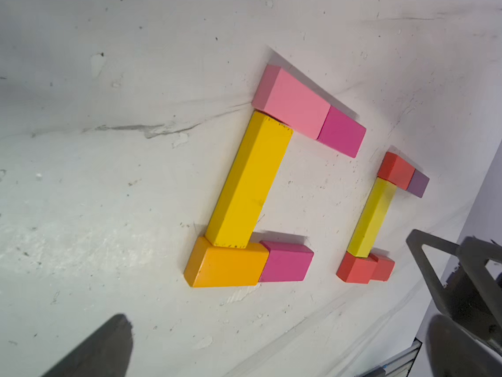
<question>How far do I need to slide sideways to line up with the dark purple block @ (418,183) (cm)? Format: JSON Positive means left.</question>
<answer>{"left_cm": -18.4}</answer>
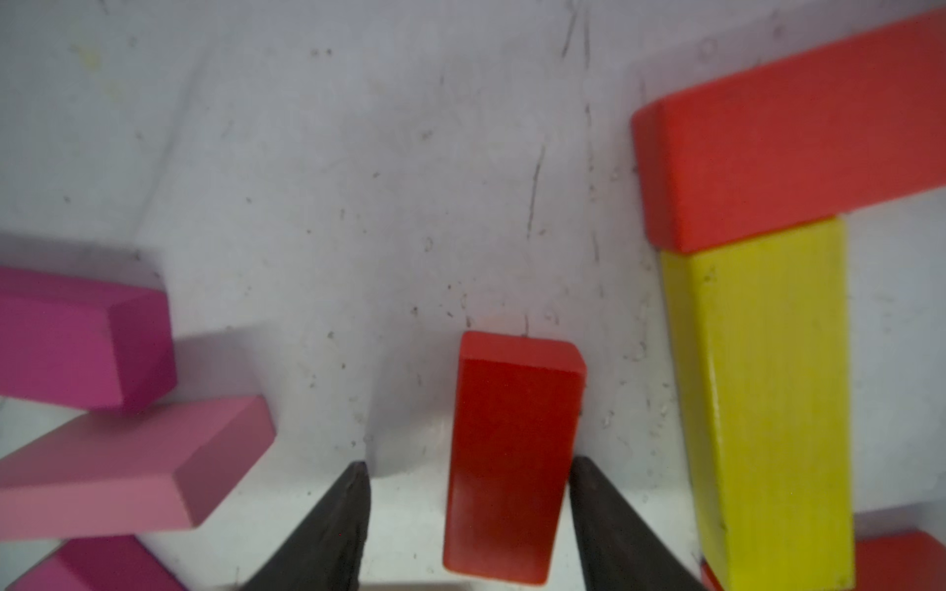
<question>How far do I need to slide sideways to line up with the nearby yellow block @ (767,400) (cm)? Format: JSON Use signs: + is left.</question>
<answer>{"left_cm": -6.6}</answer>
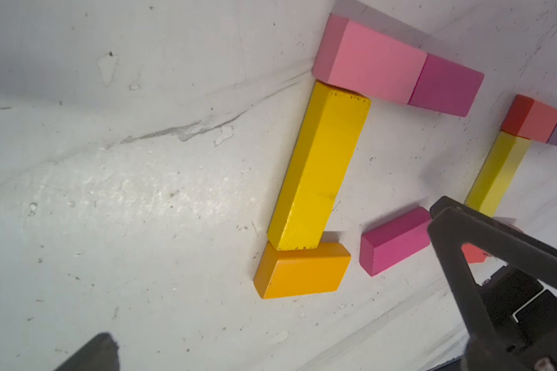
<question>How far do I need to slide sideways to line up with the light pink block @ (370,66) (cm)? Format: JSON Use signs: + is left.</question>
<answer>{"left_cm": -3.8}</answer>
